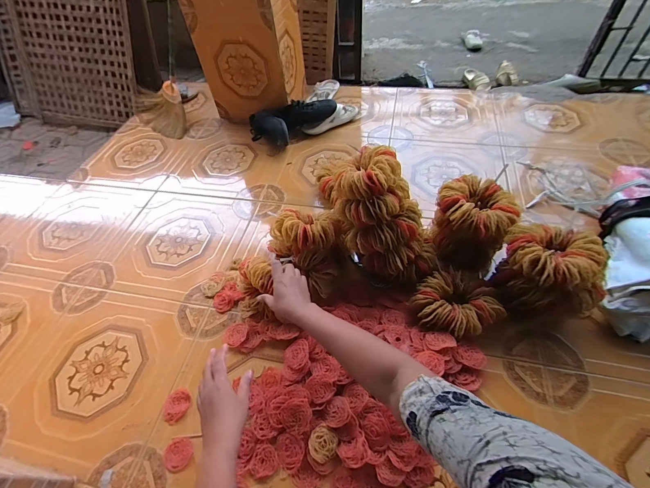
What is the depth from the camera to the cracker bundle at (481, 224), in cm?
78.1
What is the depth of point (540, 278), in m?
0.603
